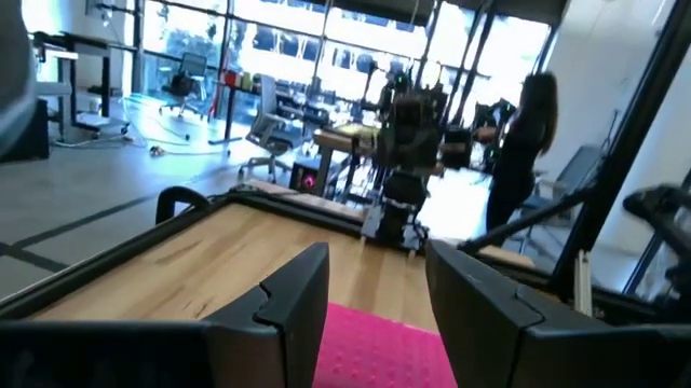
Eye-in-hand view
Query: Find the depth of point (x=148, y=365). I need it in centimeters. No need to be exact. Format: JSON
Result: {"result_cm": 4}
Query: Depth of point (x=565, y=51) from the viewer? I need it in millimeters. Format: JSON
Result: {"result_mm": 3507}
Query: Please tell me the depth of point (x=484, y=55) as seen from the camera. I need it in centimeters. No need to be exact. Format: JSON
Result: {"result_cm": 372}
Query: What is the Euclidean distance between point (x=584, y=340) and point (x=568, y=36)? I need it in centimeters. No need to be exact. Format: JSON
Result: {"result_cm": 441}
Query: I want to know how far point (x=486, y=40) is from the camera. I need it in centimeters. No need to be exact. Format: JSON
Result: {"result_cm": 366}
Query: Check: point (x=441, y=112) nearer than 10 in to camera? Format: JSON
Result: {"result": false}
